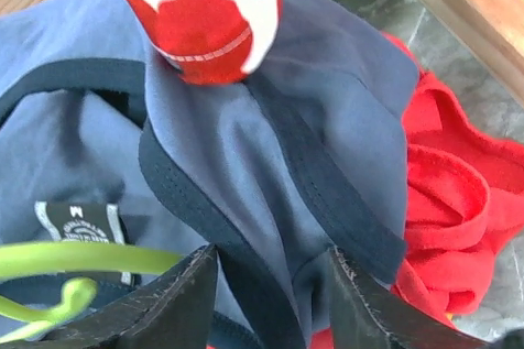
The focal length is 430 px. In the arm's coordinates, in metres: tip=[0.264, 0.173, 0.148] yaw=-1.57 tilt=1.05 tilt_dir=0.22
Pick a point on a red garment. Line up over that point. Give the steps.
Red garment: at (480, 186)
Spot straight below the gripper: (269, 257)
Gap right in the image ≈ 0.073 m
Gap up in the image ≈ 0.033 m
Image right, in the arm's axes = (cos(yaw), sin(yaw)) = (cos(-1.57), sin(-1.57)) = (0.001, -1.000)
Image up, in the arm's axes = (-sin(yaw), cos(yaw)) = (1.000, 0.001)
Move = gap right × image right + gap up × image up = 0.073 × (0.001, -1.000) + 0.033 × (1.000, 0.001) = (0.033, -0.073) m
Goal = tip + move = (0.264, 0.173) + (0.033, -0.073) = (0.297, 0.100) m
Distance to move = √(0.033² + (-0.073)²) = 0.080 m
Already lined up (within 0.02 m)? 0.080 ≥ 0.02, so no
